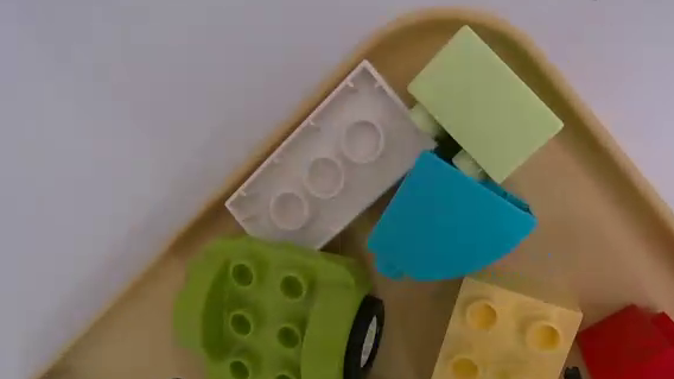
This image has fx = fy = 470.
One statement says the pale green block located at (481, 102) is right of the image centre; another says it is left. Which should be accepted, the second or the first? the first
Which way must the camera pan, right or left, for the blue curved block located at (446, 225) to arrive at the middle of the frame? right
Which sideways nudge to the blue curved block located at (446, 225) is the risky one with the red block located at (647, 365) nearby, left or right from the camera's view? right
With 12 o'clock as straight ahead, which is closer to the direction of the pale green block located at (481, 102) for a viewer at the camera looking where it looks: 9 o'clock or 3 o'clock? 3 o'clock
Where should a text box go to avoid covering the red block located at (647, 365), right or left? left
